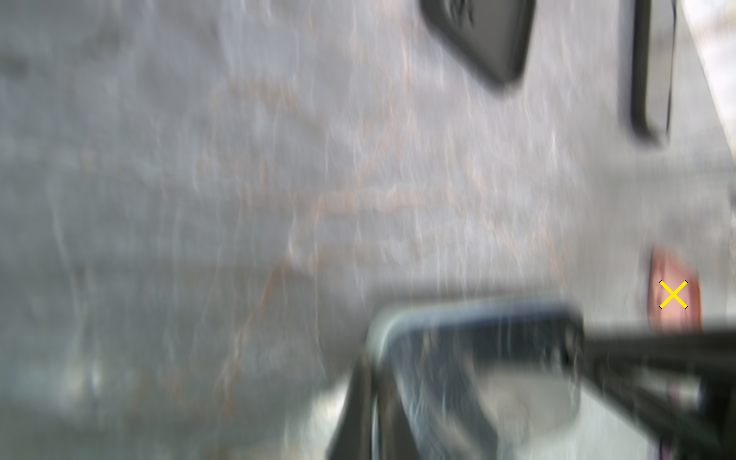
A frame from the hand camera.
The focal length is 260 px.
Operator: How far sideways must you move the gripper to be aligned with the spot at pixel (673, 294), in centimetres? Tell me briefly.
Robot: Best guess: 35.5 centimetres to the right.
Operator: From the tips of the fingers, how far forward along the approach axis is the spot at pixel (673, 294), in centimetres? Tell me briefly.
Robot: 17.3 centimetres along the approach axis.
